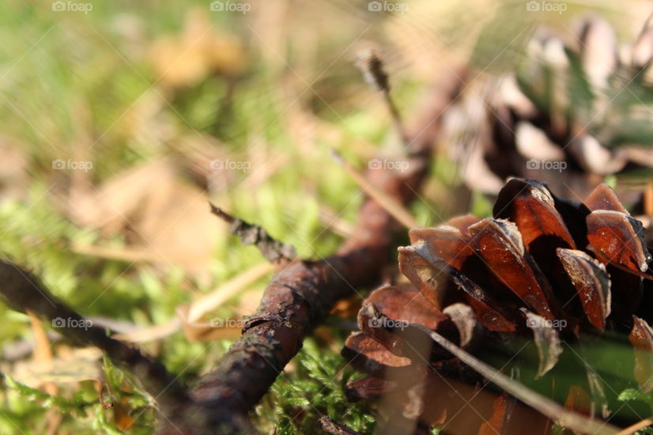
### Is the separation between the dried plant stem at (378, 194) and the camera under 62 mm?
No

### Is the separation between the twig at (381, 86) and the camera under 200 mm?
Yes

### Is the separation between the blurred pine cone at (580, 115) and the camera under 58 mm?
No

### Is the separation between the spot at pixel (563, 115) and the camera under 70 mm?
No

